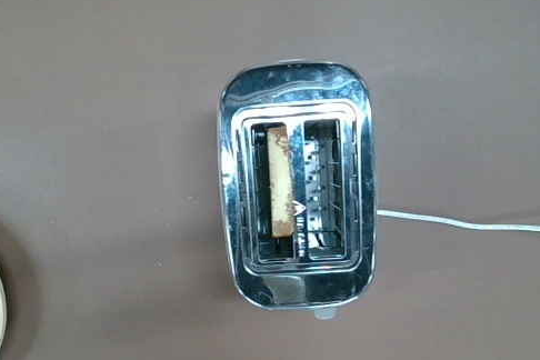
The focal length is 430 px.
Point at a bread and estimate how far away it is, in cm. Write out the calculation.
Position in the image: (280, 182)
Edges: (277, 126), (283, 237)
Size in the image = √((283 - 277)² + (237 - 126)²) = 111 px
Real size ≈ 11.0 cm
Distance from the camera = focal length × real size / size in the image = 430 × 11.0 / 111 = 42.6 cm
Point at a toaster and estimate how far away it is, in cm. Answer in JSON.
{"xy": [298, 93], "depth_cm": 40.9}
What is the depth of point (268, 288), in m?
0.45
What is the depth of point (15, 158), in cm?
61.2
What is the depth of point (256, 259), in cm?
44.5
